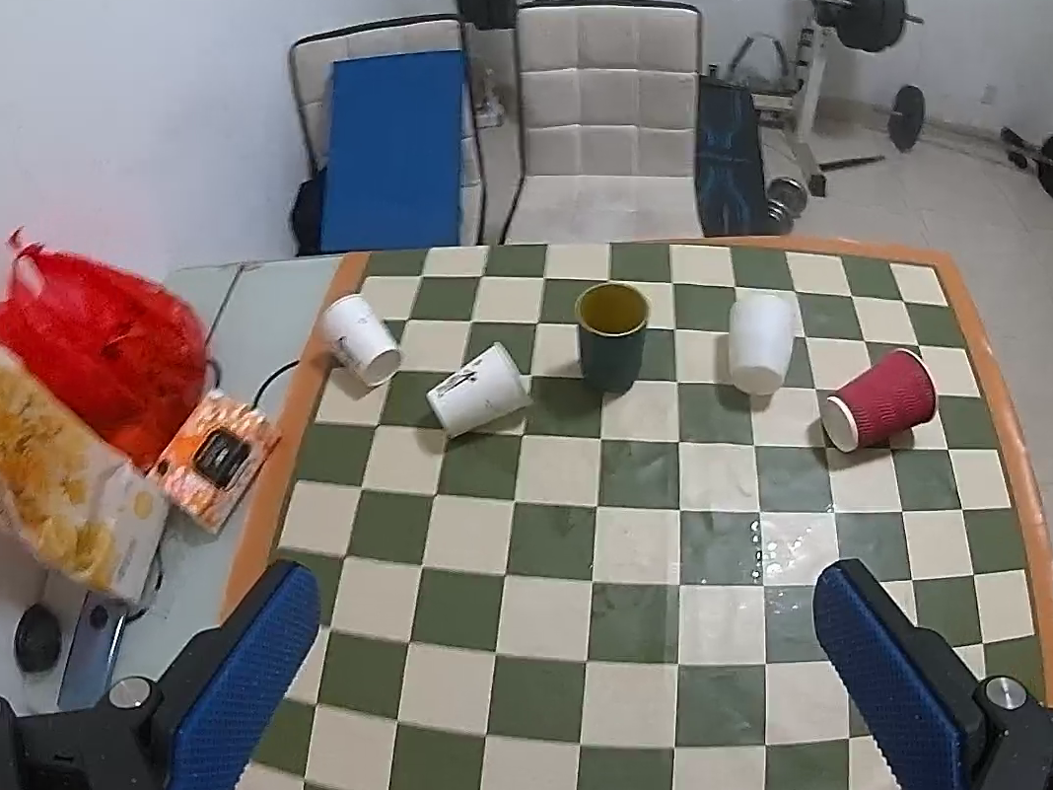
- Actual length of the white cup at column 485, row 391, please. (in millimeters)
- 96 millimeters
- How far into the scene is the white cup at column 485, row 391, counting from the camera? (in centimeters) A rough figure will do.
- 61 centimeters
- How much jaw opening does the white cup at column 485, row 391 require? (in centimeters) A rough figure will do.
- 6 centimeters
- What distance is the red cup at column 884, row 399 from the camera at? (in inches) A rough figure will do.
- 23 inches
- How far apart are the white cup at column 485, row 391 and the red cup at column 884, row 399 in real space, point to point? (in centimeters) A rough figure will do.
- 42 centimeters
